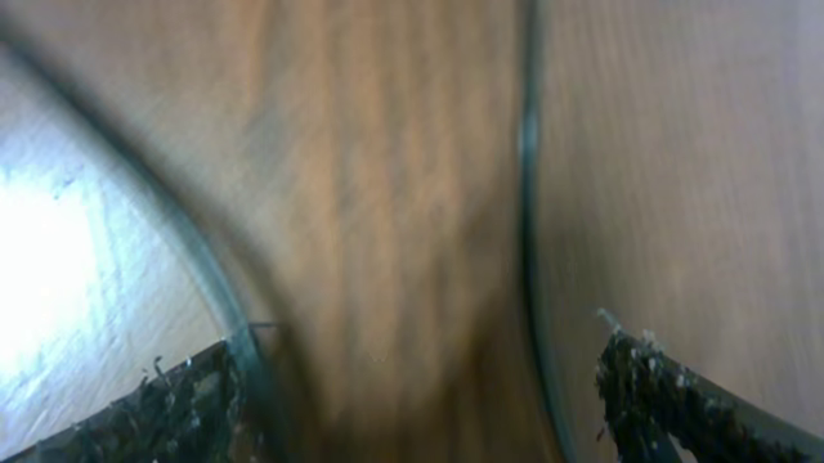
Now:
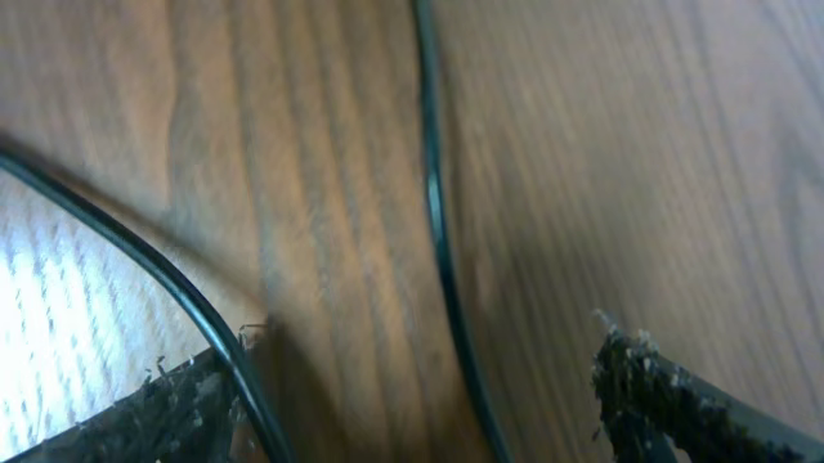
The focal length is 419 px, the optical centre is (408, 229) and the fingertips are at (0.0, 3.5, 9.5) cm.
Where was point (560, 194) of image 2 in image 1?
[621, 161]
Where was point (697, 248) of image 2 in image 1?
[746, 233]
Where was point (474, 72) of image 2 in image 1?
[560, 23]
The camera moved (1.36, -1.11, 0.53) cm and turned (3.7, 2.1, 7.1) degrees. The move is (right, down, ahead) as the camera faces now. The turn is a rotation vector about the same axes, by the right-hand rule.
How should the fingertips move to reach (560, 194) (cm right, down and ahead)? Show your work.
Match in image 1: (621, 161)
Lens distortion: small
Without the rotation = (621, 161) rotated by (-3.7, -2.1, -7.1) degrees = (592, 165)
Parallax in x = 592 − 560 = 32 px
Pixels from centre = 592 − 408 = 184 px
Depth = (focal length × move right − pixels from centre × move ahead) / parallax = (419 × 1.36 − 184 × 0.53) / 32 = (569.84 − 97.52) / 32 = 472.32 / 32 = 14.8 cm
Right of the camera = (x − centre x) × depth / focal length = (560 − 408) × 14.8 / 419 = 5.4 cm
Down from the camera = (y − centre y) × depth / focal length = (194 − 229) × 14.8 / 419 = -1.2 cm
From the fingertips = (right, down, depth) − fingertips = (5.4, -1.2, 14.8) − (0.0, 3.5, 9.5) = (5.4, -4.7, 5.3) cm
Between the fingers? no
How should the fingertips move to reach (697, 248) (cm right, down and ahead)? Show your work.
Match in image 1: (746, 233)
Lens distortion: small
Without the rotation = (746, 233) rotated by (-3.7, -2.1, -7.1) degrees = (721, 220)
Parallax in y = 220 − 248 = -28 px
Pixels from centre = 220 − 229 = -9 px
Depth = (focal length × move down − pixels from centre × move ahead) / parallax = (419 × (-1.11) − (-9) × 0.53) / (-28) = (-465.09 − (-4.77)) / (-28) = -460.32 / (-28) = 16.4 cm
Right of the camera = (x − centre x) × depth / focal length = (697 − 408) × 16.4 / 419 = 11.3 cm
Down from the camera = (y − centre y) × depth / focal length = (248 − 229) × 16.4 / 419 = 0.7 cm
From the fingertips = (right, down, depth) − fingertips = (11.3, 0.7, 16.4) − (0.0, 3.5, 9.5) = (11.3, -2.8, 6.9) cm
Between the fingers? no
